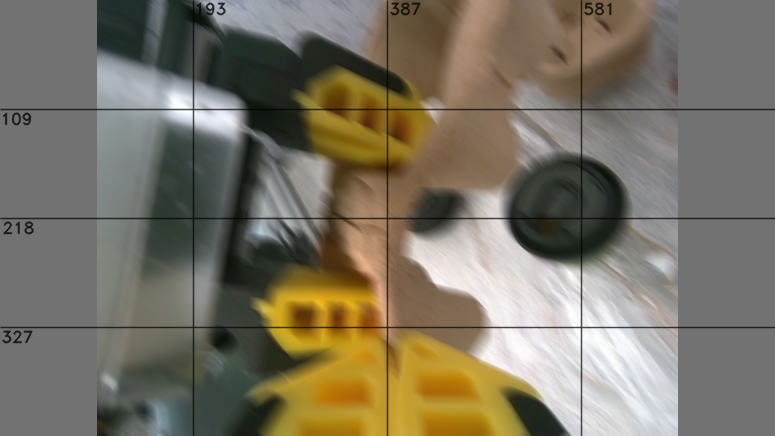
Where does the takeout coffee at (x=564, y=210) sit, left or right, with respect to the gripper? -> Right
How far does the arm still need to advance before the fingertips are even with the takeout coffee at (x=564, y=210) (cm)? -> Roughly 17.8 centimetres
